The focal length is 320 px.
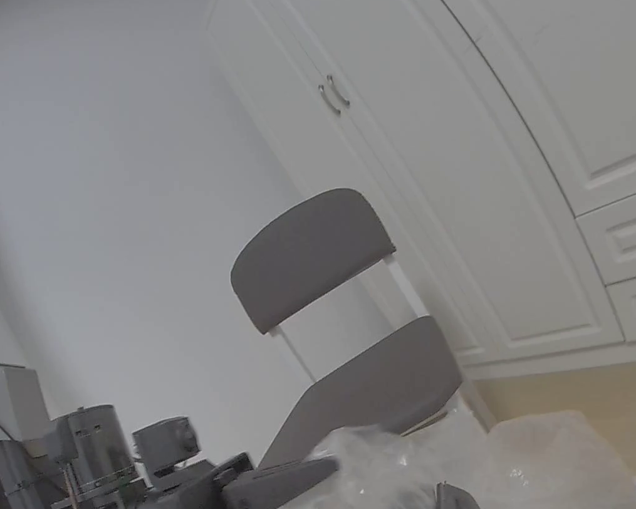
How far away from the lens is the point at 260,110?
1.22m

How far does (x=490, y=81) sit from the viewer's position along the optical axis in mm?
602

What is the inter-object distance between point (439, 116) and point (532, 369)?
2.591 feet

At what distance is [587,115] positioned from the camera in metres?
0.47

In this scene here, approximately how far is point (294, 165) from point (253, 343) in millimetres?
648

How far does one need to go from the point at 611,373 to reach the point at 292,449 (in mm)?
822

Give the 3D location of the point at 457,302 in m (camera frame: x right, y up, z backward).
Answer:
(0.422, -0.140, -0.928)

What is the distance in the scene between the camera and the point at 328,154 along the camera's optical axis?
106.2 cm

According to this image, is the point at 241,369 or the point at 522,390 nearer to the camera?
the point at 522,390

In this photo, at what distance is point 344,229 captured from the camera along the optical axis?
0.73 m

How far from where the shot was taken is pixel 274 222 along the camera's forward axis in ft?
2.58

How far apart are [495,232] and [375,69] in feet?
1.71

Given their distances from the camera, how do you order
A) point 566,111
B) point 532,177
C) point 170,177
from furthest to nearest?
point 170,177 > point 532,177 > point 566,111

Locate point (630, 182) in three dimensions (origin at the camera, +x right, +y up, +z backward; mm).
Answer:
(583, 179, -445)

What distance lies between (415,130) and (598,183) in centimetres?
45.3

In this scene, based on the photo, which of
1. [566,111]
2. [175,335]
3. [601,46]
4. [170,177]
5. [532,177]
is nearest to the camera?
[601,46]

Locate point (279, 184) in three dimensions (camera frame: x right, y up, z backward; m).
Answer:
(-0.166, 0.291, -1.420)

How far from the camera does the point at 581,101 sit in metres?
0.47

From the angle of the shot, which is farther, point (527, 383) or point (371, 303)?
point (371, 303)

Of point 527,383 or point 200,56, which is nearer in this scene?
point 527,383

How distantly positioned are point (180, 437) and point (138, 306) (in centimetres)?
101.4

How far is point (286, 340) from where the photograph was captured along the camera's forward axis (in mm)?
811

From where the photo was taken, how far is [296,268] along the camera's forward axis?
0.76 m
